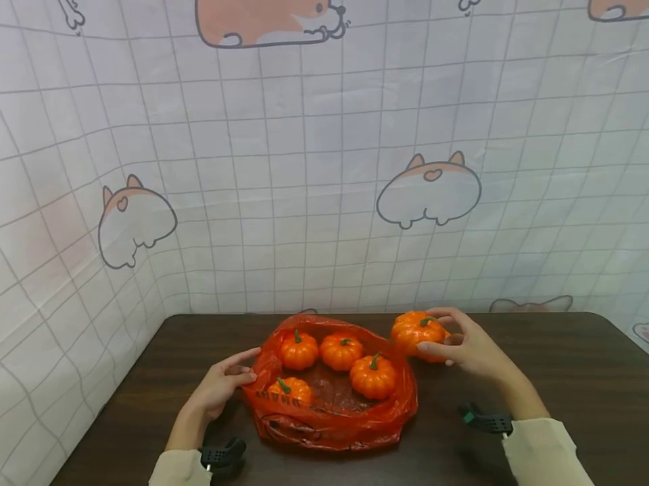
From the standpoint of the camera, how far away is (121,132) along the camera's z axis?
0.560 meters

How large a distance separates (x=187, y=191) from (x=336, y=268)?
37.2 centimetres

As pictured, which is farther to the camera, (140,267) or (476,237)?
(476,237)

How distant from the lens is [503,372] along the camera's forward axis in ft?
1.527

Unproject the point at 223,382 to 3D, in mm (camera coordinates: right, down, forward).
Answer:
(-166, 254, 542)

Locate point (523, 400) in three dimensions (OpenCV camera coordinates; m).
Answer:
(0.251, 0.221, 0.442)

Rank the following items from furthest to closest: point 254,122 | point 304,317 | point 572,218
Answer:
point 572,218 → point 304,317 → point 254,122

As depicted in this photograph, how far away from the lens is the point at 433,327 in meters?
0.554

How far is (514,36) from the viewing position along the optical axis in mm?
573

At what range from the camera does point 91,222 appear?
490 millimetres

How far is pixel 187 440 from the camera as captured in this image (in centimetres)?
45.5

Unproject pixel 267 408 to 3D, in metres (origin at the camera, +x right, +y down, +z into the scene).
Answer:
(-0.089, 0.286, 0.518)

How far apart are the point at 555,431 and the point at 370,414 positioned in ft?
0.729

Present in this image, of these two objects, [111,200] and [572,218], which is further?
[572,218]

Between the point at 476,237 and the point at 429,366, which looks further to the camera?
the point at 476,237

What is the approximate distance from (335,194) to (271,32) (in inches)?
12.69

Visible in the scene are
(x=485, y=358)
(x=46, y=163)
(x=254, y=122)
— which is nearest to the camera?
(x=46, y=163)

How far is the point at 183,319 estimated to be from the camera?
0.839 metres

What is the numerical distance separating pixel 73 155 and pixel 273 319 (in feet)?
1.926

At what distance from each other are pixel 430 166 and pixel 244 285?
19.70 inches

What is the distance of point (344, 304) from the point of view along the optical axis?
0.841 meters

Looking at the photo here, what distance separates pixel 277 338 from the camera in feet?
2.082

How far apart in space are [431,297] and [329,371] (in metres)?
0.349
